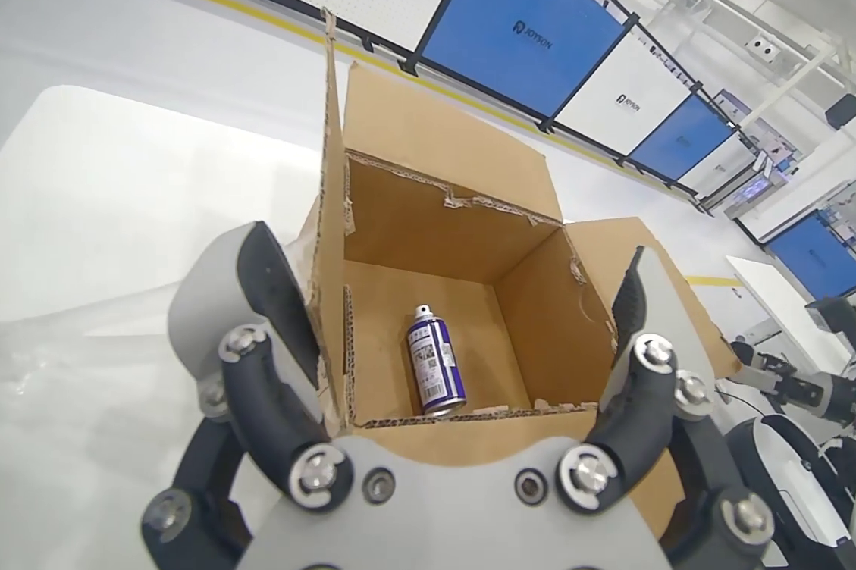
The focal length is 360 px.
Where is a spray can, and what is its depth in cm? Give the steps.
Location: (428, 340)
Endpoints: (413, 364), (452, 355)
Apparent size = √((452 - 413)² + (364 - 355)²) = 40 px
Actual size ≈ 4.2 cm
Distance from the camera = focal length × actual size / apparent size = 360 × 4.2 / 40 = 37.8 cm
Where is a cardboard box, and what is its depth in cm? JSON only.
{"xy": [435, 207], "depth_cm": 39.9}
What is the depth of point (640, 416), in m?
0.076
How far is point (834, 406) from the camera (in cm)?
37.7
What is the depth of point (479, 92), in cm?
296.7
